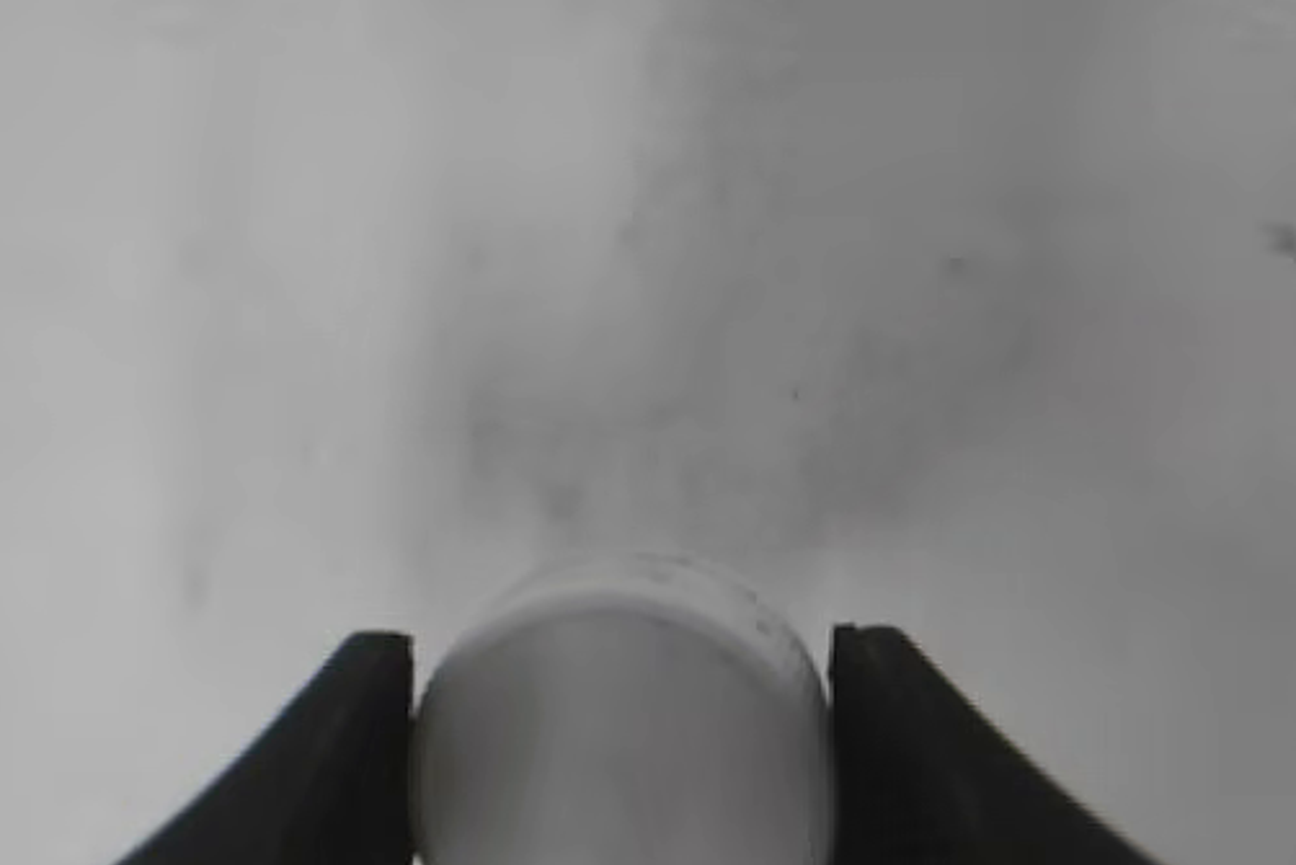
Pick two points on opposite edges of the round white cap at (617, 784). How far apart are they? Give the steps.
Actual size: about 3.5 cm
Edges: (414, 784), (832, 784)
Size in pixels = 832 - 414 = 418 px
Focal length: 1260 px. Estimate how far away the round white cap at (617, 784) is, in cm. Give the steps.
Depth = focal length * actual size / size in pixels = 1260 * 3.5 / 418 = 10.6 cm
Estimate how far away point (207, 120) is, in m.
0.14
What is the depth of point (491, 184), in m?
0.14
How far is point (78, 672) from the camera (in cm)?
15.2
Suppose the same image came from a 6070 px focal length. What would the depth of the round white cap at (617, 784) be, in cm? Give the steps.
Depth = focal length * actual size / size in pixels = 6070 * 3.5 / 418 = 50.8 cm
